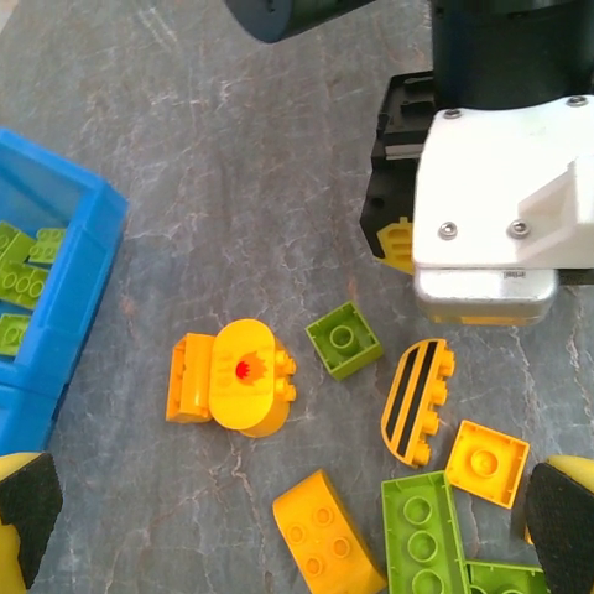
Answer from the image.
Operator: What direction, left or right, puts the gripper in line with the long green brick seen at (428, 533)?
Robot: Right.
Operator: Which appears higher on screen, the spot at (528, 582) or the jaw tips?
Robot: The jaw tips.
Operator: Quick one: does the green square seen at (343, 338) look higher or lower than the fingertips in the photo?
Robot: Higher.
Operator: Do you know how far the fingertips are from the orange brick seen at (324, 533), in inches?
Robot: 6.5 inches.
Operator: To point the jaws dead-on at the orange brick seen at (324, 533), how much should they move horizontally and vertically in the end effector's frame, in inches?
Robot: Right: 0.6 inches and down: 5.3 inches.
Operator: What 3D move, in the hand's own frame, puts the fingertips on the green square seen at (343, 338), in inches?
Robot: Right: 1.1 inches, down: 2.8 inches and forward: 6.8 inches.
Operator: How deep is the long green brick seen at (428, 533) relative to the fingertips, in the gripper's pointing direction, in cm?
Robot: 7.7 centimeters.
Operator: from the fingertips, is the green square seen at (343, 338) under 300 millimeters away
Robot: Yep.
